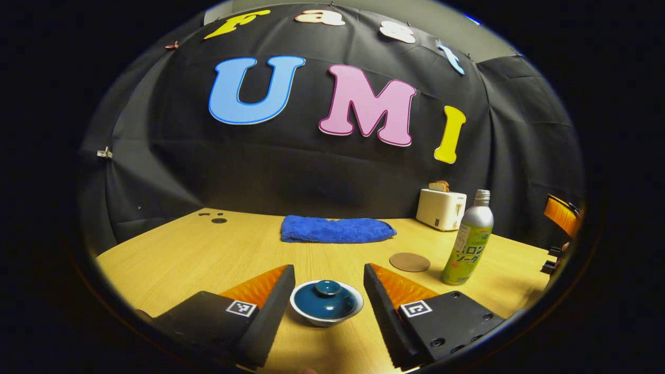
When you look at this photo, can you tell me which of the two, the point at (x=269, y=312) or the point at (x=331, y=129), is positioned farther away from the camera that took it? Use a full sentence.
From the camera's viewpoint, the farther of the point at (x=269, y=312) and the point at (x=331, y=129) is the point at (x=331, y=129).
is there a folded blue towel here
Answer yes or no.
Yes
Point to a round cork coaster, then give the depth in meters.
(x=410, y=262), 0.30 m
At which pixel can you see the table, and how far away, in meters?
(x=192, y=254), 0.22 m
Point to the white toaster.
(x=440, y=208)
